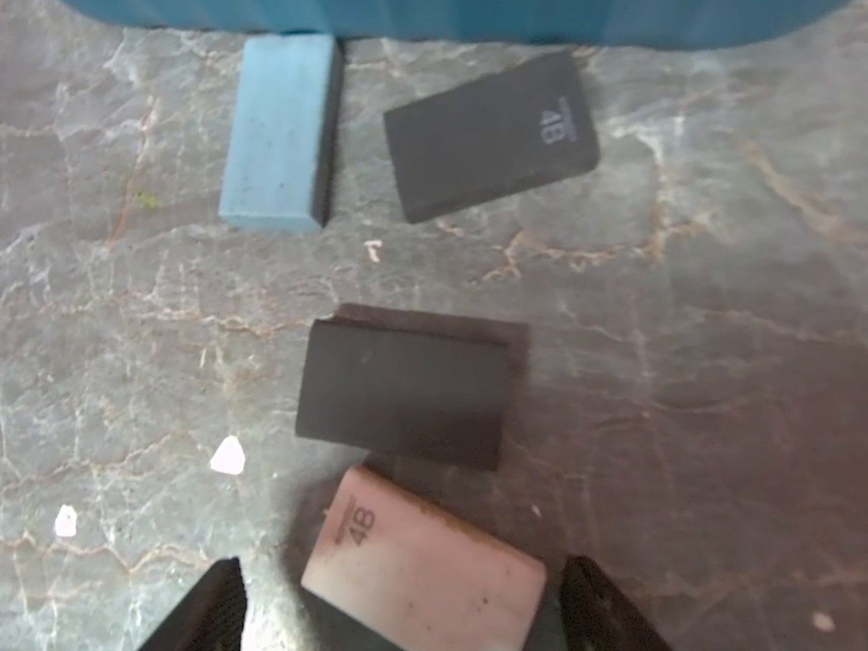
If the image were mirrored left-to-right, which side would the blue eraser @ [276, 178] be on relative to the black eraser @ [497, 137], left or right?
A. left B. right
B.

Which would survive longer if the image were gradually cropped from the left: the blue eraser @ [276, 178] or the black eraser @ [497, 137]?
A. the blue eraser B. the black eraser
B.

